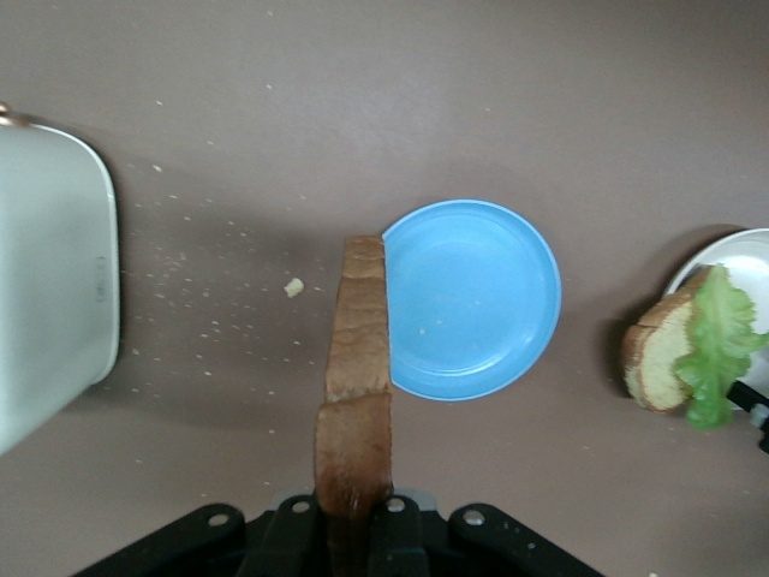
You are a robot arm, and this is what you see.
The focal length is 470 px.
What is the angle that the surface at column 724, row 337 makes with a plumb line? about 86 deg
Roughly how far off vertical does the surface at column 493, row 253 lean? about 86 deg
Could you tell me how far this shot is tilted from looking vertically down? about 15 deg
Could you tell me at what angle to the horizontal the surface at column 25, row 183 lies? about 89 deg
